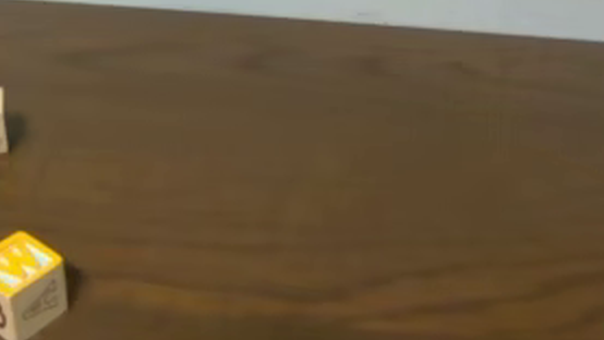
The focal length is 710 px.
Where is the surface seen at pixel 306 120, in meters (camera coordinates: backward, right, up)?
(-0.473, 0.002, 0.033)

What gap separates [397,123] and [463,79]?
0.094 m

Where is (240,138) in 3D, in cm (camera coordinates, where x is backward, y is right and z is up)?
(-44.6, -3.9, 2.0)

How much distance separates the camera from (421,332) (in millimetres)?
333

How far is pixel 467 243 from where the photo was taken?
389 millimetres

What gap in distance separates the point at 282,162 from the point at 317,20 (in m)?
0.216

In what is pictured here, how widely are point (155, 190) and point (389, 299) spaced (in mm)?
140

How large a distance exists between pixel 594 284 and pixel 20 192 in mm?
304

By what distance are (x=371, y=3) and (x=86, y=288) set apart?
37.0 cm

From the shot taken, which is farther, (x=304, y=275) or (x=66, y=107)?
(x=66, y=107)

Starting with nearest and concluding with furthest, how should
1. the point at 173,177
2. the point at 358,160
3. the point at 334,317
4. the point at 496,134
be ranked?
the point at 334,317
the point at 173,177
the point at 358,160
the point at 496,134

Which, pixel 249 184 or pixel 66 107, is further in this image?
pixel 66 107

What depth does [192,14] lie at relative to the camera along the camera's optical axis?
59.3 cm

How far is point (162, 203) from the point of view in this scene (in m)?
0.384

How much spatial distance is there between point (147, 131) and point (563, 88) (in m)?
0.320

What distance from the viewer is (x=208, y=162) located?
42.2cm

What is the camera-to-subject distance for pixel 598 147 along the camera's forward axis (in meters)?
0.488

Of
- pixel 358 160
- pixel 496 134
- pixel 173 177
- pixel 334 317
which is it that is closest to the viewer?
pixel 334 317

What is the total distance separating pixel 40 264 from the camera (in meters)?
0.296

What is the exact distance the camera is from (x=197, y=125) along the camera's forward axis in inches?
17.82

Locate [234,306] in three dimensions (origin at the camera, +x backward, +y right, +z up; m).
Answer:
(-0.332, -0.032, -0.062)

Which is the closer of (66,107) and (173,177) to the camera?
(173,177)

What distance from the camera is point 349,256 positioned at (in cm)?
37.0
